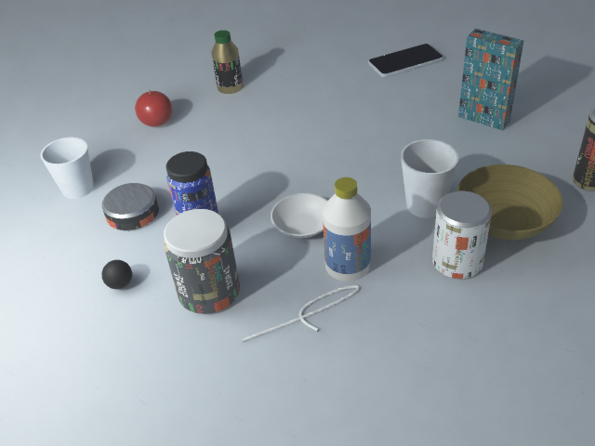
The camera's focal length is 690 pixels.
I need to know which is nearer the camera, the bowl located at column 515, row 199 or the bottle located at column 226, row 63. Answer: bowl
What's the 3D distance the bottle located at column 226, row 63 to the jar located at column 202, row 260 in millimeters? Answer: 568
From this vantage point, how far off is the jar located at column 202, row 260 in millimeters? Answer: 901
